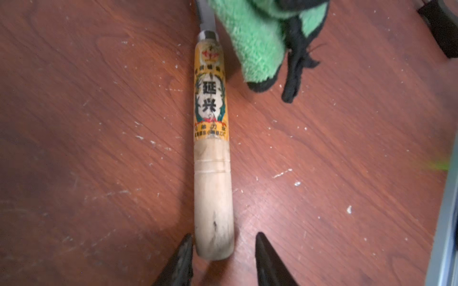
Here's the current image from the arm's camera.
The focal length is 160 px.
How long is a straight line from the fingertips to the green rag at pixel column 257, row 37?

103 mm

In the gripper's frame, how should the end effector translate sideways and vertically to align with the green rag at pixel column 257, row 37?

16 mm to the right and 98 mm up

